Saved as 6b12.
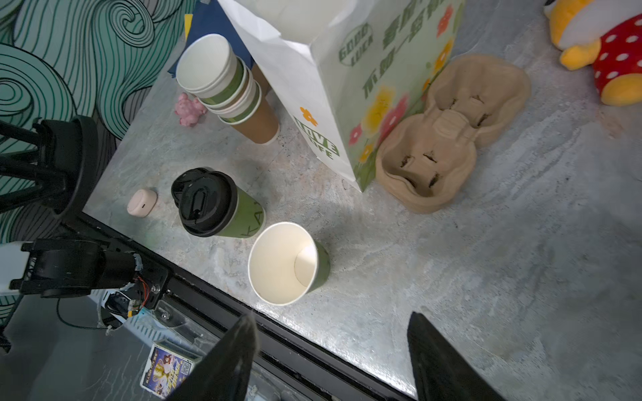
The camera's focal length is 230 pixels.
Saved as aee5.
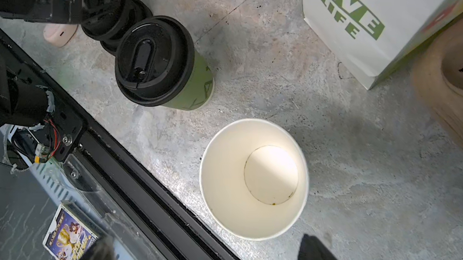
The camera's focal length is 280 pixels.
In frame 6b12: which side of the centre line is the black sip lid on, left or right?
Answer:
left
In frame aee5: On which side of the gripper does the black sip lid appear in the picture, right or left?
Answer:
left
